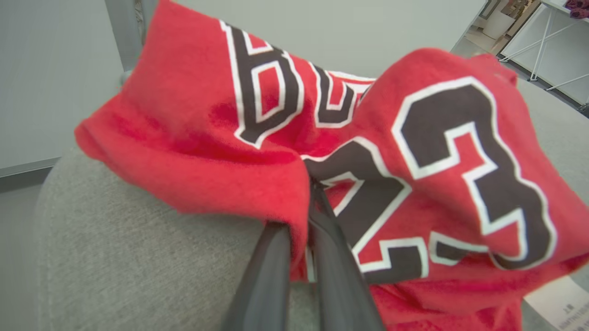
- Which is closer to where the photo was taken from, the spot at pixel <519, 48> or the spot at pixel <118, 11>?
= spot at pixel <118, 11>
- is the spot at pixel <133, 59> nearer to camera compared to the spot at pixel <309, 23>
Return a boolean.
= True
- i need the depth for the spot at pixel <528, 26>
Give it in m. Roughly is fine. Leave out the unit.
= 2.2
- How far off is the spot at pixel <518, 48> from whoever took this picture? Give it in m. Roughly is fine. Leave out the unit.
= 2.4
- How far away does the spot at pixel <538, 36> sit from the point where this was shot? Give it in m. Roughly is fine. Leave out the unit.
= 2.2
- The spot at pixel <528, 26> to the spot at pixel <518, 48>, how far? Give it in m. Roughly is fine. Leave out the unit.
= 0.2
